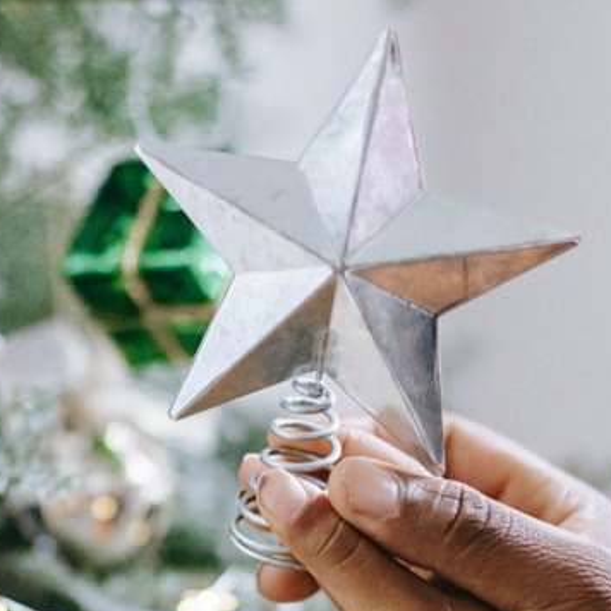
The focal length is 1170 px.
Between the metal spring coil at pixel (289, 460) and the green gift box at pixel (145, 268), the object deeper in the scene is the green gift box.
